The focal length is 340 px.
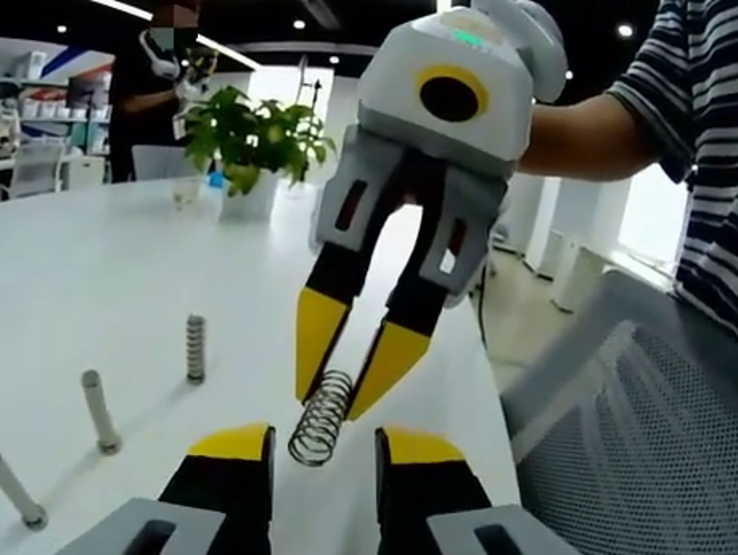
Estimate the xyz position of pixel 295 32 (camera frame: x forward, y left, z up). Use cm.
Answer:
(412.8, 103.1, 374.2)

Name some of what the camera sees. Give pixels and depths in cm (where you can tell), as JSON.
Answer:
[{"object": "person", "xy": [171, 53]}, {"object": "mesh chair", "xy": [629, 419]}, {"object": "spring", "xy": [320, 419], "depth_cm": 12.9}, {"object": "potted plant", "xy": [251, 135], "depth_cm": 71.4}]

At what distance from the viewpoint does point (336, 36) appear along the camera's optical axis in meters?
4.20

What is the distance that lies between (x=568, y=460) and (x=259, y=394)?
0.27 meters

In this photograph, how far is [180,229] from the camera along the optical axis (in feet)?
1.94

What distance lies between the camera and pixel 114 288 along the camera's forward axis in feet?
1.05

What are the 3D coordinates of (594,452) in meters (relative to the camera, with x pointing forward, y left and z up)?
(0.208, -0.191, -0.144)

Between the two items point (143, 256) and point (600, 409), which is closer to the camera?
point (600, 409)

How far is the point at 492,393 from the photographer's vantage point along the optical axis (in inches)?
12.01

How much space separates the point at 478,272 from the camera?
0.499 feet

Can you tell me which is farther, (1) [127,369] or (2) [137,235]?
(2) [137,235]

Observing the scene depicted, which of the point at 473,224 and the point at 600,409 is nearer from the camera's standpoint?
the point at 473,224

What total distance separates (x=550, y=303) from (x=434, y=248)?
399.4 cm

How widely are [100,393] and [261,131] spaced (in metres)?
0.71

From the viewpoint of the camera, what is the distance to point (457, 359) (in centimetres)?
35.6

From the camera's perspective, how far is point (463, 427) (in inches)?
9.95

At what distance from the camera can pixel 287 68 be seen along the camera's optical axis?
484.7cm

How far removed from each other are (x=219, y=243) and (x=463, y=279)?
0.52m
